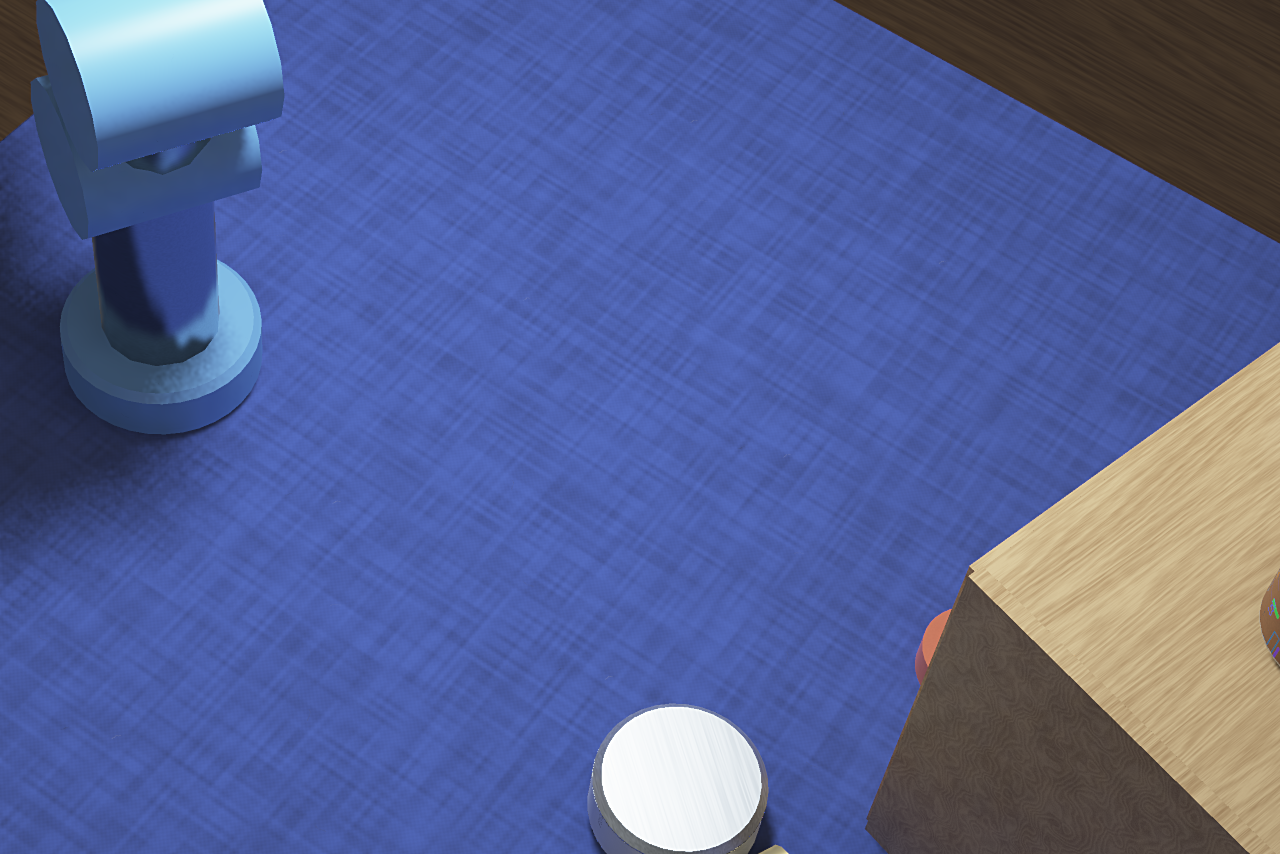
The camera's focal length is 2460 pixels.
viewer distance to point 118,390	1.3 m
point 166,662 camera depth	1.2 m
depth to the can at 677,784	1.2 m
